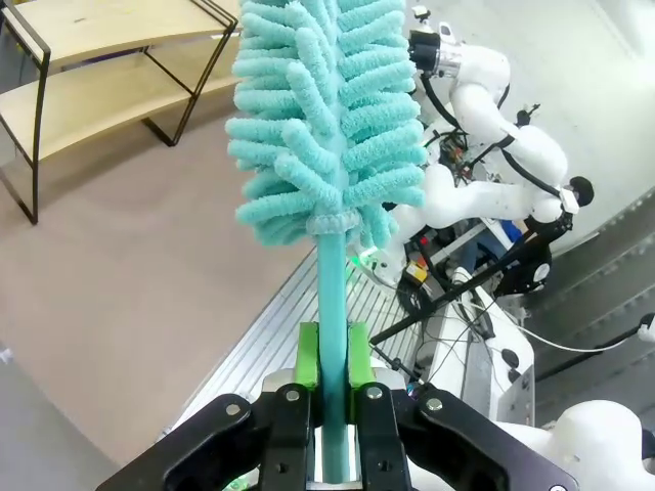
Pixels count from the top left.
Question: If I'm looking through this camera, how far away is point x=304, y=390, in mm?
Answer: 105 millimeters

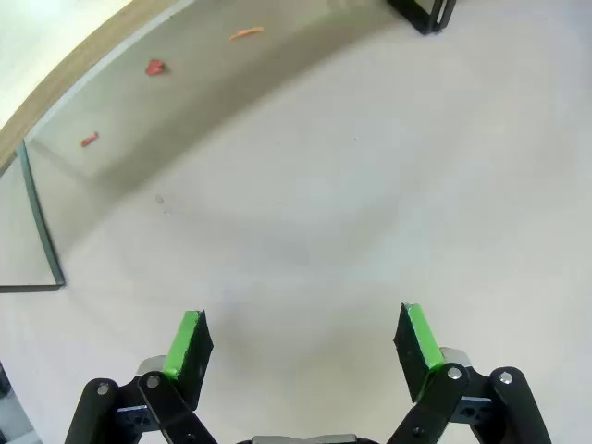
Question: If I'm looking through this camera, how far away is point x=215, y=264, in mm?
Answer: 242 millimeters

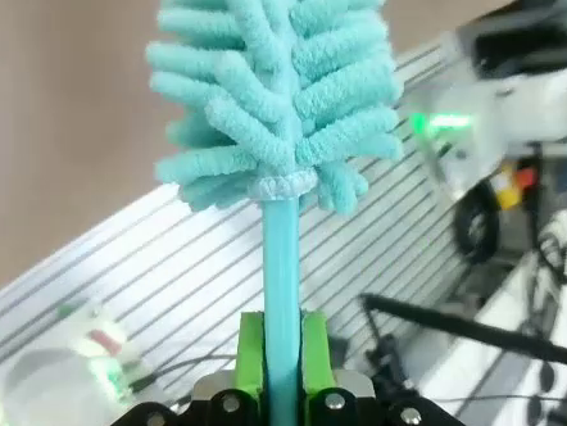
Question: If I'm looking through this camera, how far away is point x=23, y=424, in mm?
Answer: 408 millimeters

